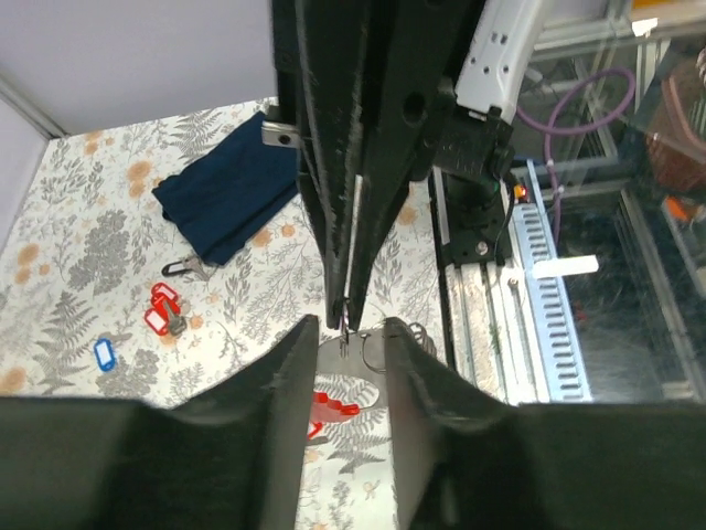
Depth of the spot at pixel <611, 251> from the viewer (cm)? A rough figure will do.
49
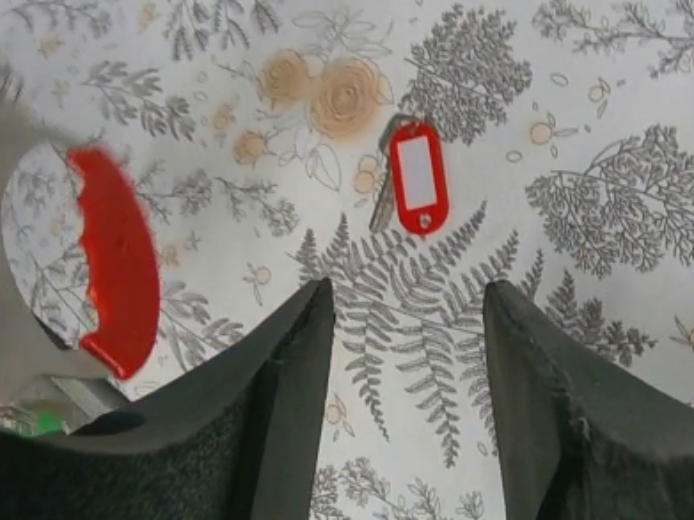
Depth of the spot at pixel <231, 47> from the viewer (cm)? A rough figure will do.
37
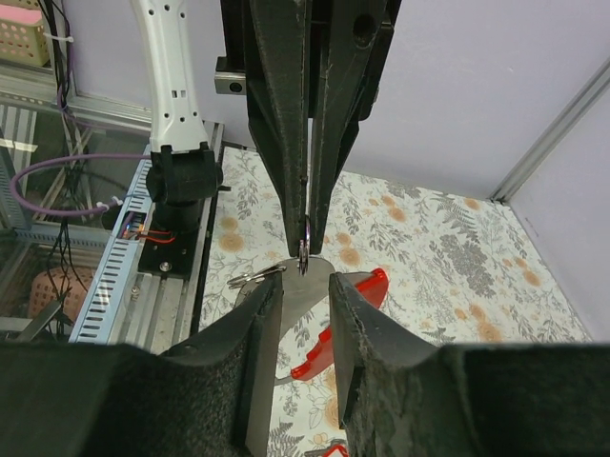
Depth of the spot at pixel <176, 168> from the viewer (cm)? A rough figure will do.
46
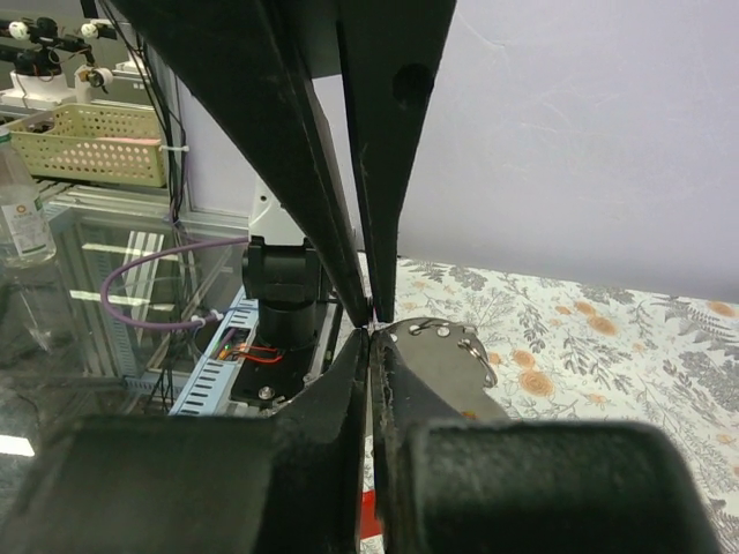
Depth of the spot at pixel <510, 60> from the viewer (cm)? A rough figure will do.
62
